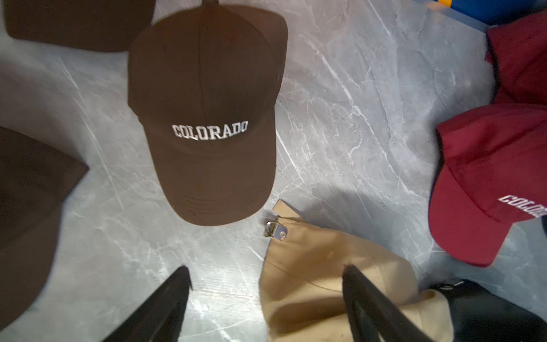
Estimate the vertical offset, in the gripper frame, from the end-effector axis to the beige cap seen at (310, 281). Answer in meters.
down 0.108
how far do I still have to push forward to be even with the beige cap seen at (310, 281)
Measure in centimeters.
7.0
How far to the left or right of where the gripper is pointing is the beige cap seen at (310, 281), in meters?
right 0.046
